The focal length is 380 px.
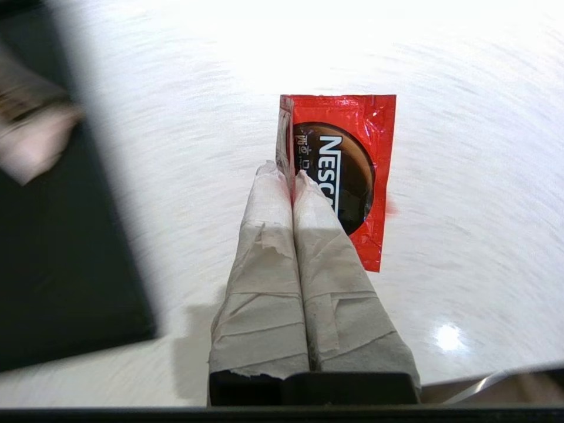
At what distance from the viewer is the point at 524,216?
25.9 centimetres

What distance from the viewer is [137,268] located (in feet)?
0.86

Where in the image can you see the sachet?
[349,175]

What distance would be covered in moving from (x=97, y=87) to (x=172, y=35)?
0.194 ft

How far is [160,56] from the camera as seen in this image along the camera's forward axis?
233 mm

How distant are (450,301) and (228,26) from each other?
9.14 inches

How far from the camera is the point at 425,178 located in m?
0.25

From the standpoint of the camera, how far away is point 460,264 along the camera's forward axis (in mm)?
262

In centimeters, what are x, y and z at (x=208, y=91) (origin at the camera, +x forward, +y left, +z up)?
(23.8, 4.7, 7.6)

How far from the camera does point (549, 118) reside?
0.25m

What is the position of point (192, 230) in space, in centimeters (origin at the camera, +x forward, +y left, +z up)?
(26.0, 6.2, -1.3)

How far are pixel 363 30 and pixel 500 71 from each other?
0.09m

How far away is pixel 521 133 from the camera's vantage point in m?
0.25

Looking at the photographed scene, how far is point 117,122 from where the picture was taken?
9.57 inches

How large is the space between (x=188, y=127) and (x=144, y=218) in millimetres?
70
